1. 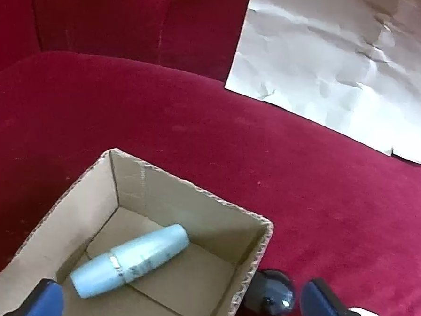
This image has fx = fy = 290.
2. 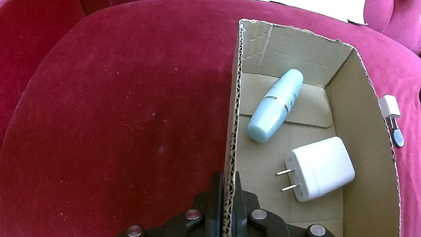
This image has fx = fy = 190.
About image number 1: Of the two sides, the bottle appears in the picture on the left.
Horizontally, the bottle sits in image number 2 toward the right.
